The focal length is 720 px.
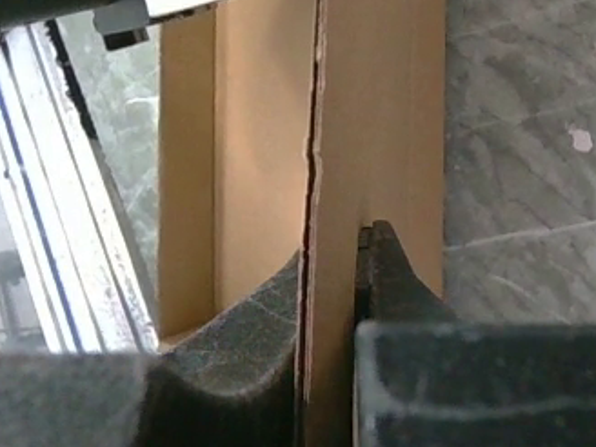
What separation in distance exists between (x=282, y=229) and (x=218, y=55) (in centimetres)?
8.5

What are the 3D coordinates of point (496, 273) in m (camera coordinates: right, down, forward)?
(0.071, 0.018, 0.253)

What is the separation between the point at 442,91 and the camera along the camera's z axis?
25.7 centimetres

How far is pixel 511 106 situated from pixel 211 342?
186 millimetres

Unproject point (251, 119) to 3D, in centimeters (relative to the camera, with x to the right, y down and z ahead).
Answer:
(-1.9, -4.5, 30.9)

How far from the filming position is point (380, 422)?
0.03m

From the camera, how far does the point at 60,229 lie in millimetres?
431

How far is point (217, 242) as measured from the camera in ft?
1.07

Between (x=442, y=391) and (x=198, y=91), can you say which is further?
(x=198, y=91)

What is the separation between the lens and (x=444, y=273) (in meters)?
0.27

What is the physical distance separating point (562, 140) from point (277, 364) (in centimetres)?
18.4

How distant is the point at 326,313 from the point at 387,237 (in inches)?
1.77

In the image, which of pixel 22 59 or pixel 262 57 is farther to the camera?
pixel 22 59

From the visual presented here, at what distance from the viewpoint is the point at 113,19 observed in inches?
8.81

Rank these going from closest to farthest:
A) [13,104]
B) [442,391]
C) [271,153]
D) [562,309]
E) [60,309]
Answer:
[442,391] < [562,309] < [271,153] < [60,309] < [13,104]

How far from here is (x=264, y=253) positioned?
12.08 inches

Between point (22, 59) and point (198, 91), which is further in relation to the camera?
point (22, 59)

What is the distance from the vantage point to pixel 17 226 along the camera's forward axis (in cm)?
45.8

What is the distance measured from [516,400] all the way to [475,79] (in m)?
0.24

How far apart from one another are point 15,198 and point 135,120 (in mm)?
121

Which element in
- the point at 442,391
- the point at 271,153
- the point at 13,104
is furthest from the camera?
the point at 13,104

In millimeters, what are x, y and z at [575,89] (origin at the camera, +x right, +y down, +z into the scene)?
(93, -45, 230)

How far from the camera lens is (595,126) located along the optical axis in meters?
0.23
